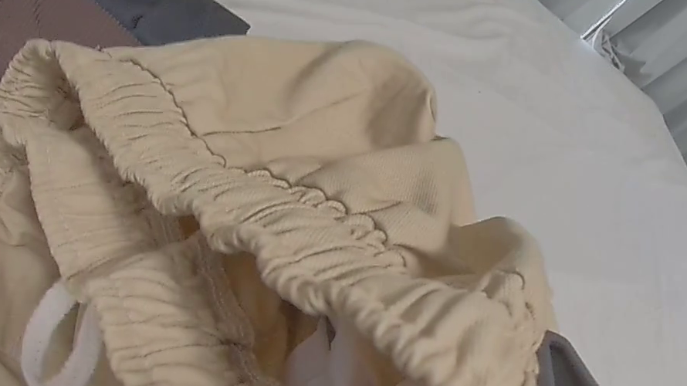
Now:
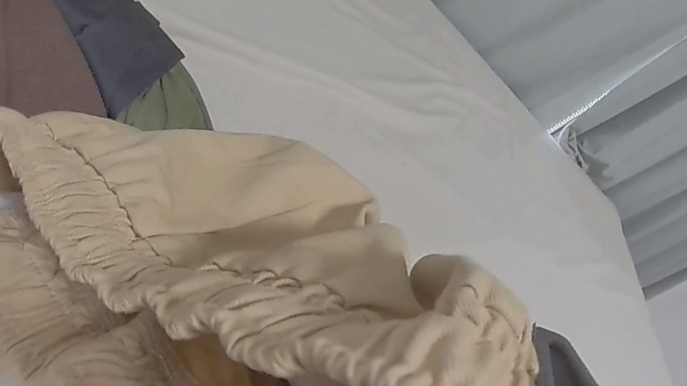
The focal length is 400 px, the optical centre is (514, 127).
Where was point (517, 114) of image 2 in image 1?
[553, 25]
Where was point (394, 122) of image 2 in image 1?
[457, 52]
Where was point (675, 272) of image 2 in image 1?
out of view
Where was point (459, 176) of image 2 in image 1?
[526, 95]
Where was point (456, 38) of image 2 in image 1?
out of view
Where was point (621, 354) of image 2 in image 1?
out of view
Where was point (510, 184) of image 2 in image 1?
[568, 95]
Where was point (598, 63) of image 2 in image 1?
out of view
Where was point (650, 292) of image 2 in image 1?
out of view
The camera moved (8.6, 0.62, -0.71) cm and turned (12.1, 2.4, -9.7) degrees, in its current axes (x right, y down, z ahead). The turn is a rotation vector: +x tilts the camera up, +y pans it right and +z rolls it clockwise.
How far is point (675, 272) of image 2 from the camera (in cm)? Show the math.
In image 1: out of view, so can't triangulate
Depth ≈ 209.7 cm
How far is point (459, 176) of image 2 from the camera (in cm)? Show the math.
In image 1: (526, 95)
Lens distortion: small
With the camera's turn undone = (526, 95) rotated by (-12.1, -2.4, 9.7) degrees = (507, 181)
Disparity in x = 507 - 459 = 48 px
Pixels from centre = 507 - 514 = -7 px
Depth = (focal length * move right - pixels from centre * move ahead) / disparity = (400 * 8.6 - (-7) * (-0.71)) / 48 = (3440 - 4.97) / 48 = 3435.03 / 48 = 71.6 cm
